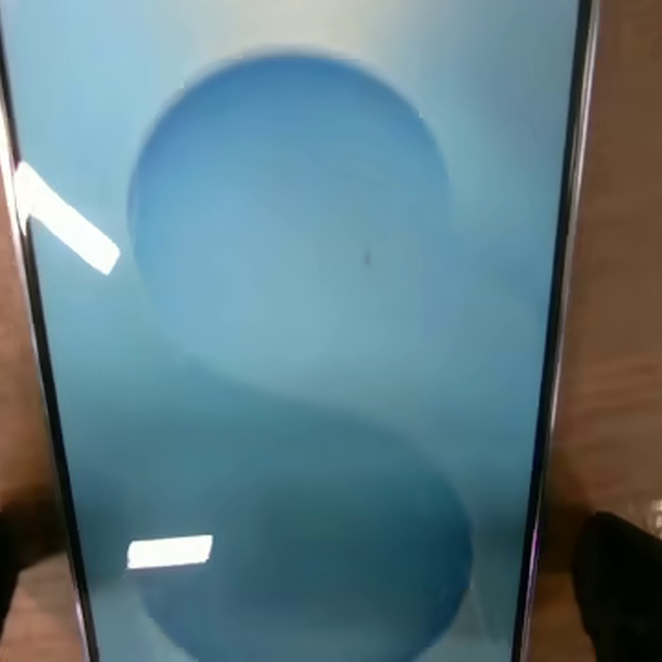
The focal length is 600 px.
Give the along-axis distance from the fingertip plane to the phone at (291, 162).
0.9 centimetres
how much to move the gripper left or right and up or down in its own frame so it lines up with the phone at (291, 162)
Left by 0.1 centimetres / up by 5.8 centimetres
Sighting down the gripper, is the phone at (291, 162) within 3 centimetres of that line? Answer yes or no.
No
